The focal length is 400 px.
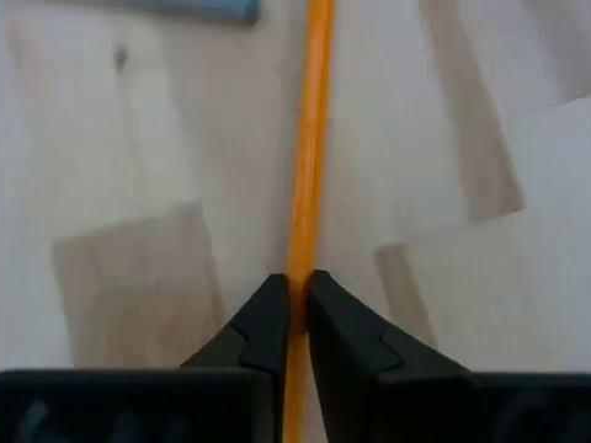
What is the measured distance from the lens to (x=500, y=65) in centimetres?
10.0

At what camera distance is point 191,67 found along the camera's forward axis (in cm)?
9.9

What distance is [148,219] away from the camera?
9.8 cm

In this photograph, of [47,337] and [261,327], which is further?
[47,337]

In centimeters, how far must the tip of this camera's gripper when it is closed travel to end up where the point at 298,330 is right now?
1.4

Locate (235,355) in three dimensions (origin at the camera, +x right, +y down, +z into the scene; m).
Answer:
(-0.010, 0.021, 0.063)

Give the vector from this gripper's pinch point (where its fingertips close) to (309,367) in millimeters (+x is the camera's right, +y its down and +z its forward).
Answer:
(2, 15, -12)

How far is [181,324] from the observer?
0.319ft

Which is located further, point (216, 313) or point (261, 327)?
point (216, 313)

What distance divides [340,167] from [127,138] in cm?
5.4

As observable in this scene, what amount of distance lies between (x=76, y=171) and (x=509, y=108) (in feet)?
0.35

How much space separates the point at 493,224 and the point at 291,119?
0.180 feet

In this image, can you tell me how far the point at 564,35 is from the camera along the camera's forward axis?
3.94 inches

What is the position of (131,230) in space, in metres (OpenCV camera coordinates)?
(-0.042, 0.002, 0.097)

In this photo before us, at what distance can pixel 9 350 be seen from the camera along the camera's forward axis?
0.318 feet

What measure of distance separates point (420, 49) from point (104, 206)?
87mm

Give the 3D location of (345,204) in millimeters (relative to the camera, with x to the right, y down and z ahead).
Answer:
(12, -4, 98)

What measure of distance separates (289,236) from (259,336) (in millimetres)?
33

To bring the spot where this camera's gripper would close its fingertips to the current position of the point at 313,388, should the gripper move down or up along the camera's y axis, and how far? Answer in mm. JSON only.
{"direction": "down", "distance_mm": 21}

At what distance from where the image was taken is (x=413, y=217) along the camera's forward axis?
0.324ft

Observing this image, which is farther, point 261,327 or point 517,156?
point 517,156

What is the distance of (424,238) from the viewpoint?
0.324 ft

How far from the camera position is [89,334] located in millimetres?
97

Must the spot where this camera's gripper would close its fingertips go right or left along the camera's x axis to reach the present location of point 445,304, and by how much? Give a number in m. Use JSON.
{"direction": "right", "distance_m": 0.035}

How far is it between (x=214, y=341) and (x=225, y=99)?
2.37 inches
